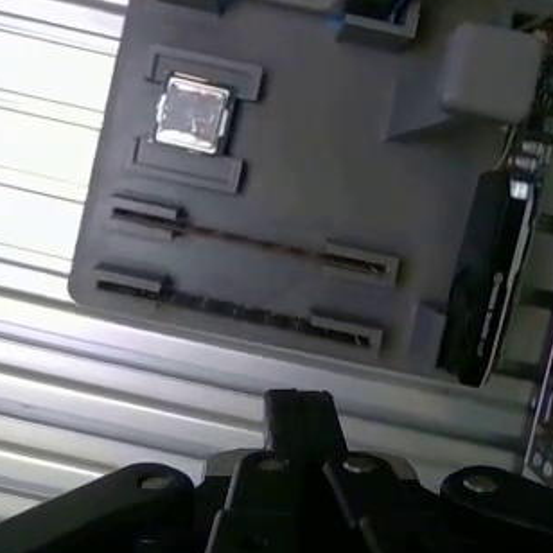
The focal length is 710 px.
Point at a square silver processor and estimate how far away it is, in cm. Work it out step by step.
Location: (194, 110)
Endpoints: (156, 105), (226, 122)
Span in pixels = √((226 − 156)² + (122 − 105)²) = 72 px
Real span ≈ 3.5 cm
Distance from the camera = focal length × real span / span in pixels = 710 × 3.5 / 72 = 34.5 cm
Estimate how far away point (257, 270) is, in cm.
36.2
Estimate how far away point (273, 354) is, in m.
0.37
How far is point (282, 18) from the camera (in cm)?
36.0
